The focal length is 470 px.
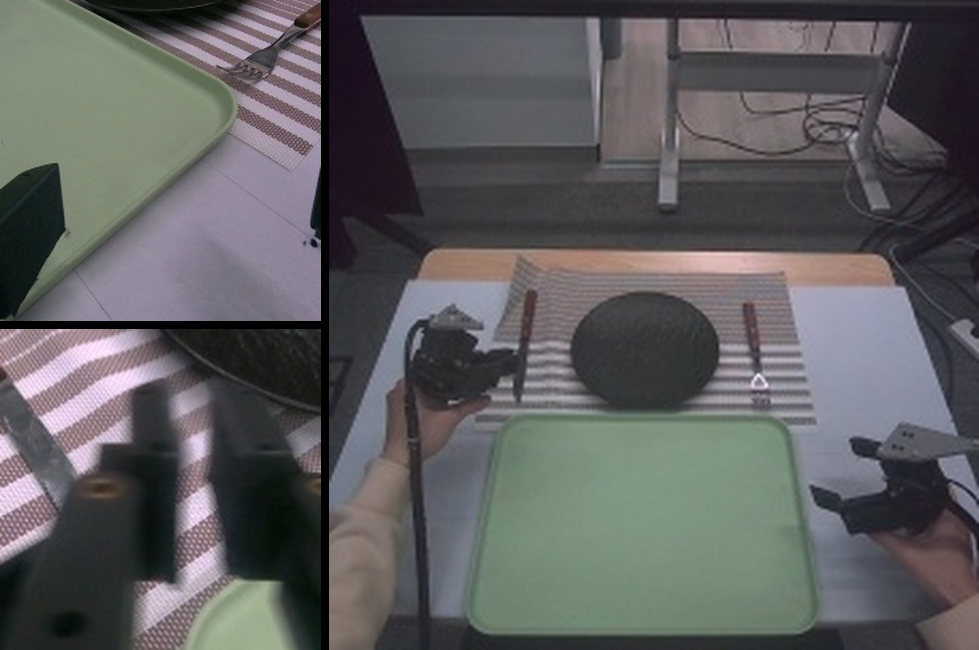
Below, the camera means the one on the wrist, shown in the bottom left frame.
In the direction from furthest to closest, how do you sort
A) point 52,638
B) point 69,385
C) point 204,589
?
1. point 69,385
2. point 204,589
3. point 52,638

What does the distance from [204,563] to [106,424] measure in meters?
0.074

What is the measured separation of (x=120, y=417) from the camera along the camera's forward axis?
0.675ft

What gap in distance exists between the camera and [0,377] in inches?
8.18

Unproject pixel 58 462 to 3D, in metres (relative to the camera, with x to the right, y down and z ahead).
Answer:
(-0.043, -0.012, 0.196)

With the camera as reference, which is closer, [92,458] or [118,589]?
[118,589]

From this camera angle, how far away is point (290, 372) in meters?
0.210

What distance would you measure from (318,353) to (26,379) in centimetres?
14.0

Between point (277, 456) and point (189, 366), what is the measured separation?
0.153 metres

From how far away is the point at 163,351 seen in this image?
0.229m

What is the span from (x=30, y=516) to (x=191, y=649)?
0.080 metres

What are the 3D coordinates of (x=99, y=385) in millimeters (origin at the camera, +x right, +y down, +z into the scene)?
(-28, -48, 211)

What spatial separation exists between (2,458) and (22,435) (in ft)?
0.043

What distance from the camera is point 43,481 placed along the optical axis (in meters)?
0.192

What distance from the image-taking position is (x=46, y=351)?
0.218m

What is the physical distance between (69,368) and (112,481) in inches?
5.79

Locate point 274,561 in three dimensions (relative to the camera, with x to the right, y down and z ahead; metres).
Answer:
(0.022, 0.014, 0.090)

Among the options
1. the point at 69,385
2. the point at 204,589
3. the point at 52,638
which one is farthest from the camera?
the point at 69,385

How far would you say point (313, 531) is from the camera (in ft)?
0.237

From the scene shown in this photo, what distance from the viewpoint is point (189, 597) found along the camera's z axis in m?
0.180

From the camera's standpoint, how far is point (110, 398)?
20.9 cm

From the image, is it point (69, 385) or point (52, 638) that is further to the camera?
point (69, 385)
